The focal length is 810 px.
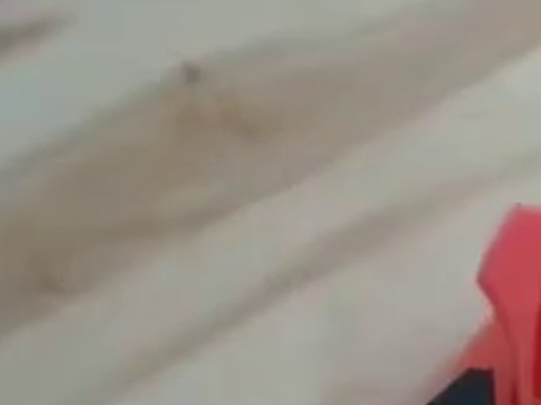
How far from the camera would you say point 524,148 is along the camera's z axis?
195 millimetres

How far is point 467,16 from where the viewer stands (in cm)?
21.5

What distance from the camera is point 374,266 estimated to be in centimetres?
17.1

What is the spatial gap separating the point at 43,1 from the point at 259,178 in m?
0.06

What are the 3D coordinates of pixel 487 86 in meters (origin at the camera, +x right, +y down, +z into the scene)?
(0.055, -0.030, 0.204)

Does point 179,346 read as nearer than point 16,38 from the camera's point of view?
Yes

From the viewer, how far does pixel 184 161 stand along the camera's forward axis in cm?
17.7

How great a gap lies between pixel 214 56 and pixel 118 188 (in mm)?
40

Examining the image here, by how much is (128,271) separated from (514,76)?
110mm

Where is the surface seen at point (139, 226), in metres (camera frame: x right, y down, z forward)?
(-0.024, 0.005, 0.168)

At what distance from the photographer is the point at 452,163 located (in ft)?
0.62

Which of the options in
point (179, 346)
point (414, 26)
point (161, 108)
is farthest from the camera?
point (414, 26)

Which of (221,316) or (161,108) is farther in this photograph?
(161,108)

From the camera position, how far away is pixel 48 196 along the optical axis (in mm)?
167

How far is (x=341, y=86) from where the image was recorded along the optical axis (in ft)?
0.64

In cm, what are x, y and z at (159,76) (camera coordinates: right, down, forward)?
(-2.2, -2.6, 18.6)

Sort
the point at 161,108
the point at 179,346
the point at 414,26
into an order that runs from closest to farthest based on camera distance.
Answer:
the point at 179,346
the point at 161,108
the point at 414,26

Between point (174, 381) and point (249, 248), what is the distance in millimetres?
31

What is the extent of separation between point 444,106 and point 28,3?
9.2cm

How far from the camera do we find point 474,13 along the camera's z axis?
0.709ft

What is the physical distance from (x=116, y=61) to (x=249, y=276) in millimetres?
55

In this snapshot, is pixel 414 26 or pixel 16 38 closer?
pixel 16 38

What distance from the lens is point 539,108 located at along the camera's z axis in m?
0.20
